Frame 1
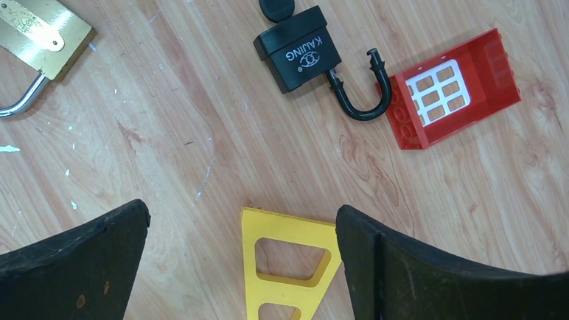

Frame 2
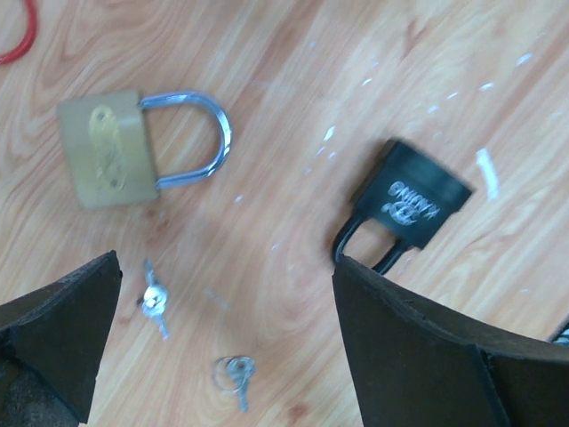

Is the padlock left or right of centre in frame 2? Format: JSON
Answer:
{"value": "left"}
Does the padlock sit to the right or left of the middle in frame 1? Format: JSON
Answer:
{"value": "left"}
